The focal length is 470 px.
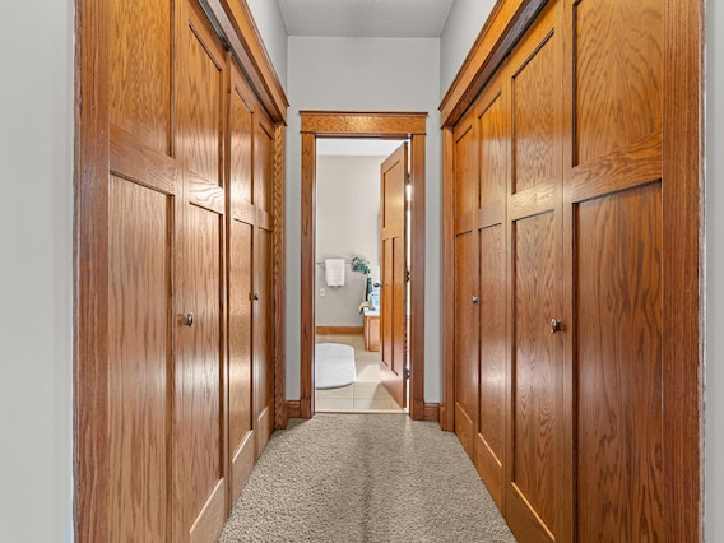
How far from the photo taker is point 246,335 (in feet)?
7.77

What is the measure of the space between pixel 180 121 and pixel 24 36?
80cm

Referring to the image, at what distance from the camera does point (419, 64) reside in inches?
130

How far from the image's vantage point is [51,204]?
74 cm

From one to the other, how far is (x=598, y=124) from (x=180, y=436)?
1531 millimetres

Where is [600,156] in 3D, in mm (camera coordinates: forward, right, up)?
(1275, 636, 307)

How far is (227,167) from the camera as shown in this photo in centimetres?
197

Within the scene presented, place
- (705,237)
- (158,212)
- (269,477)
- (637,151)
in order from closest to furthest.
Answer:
(705,237) → (637,151) → (158,212) → (269,477)

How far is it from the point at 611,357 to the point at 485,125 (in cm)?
155

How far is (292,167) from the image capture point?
128 inches

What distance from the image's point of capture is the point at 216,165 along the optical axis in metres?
1.85

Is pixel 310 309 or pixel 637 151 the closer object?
pixel 637 151

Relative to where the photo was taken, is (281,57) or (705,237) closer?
(705,237)

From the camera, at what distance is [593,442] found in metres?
1.33

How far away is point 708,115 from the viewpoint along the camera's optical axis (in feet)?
2.69

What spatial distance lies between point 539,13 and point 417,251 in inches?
70.4

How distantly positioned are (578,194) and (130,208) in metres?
1.22

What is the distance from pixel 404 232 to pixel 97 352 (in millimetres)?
2778

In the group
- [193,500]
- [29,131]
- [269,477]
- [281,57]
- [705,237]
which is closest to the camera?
[29,131]

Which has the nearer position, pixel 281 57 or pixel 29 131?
pixel 29 131

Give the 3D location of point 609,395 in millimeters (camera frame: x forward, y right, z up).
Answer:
(1236, 639, -321)

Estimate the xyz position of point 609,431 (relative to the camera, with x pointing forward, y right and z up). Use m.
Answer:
(1.24, 0.64, -0.41)

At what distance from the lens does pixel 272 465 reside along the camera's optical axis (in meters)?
2.52
